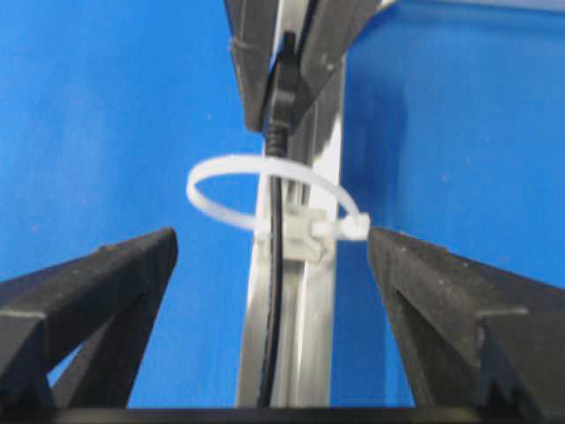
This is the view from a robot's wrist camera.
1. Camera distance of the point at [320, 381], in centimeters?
18.3
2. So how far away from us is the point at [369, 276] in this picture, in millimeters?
225
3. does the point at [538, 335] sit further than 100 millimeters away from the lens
No
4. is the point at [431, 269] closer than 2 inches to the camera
No
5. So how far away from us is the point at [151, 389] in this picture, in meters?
0.206
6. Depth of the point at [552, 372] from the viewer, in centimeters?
7.0
